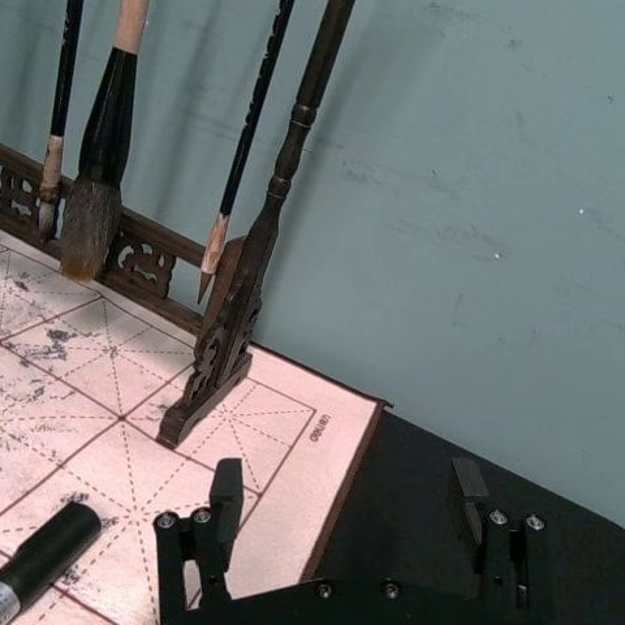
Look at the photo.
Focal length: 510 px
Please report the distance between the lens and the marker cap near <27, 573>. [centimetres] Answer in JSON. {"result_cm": 20.6}
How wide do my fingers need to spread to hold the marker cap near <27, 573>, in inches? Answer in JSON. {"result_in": 0.8}
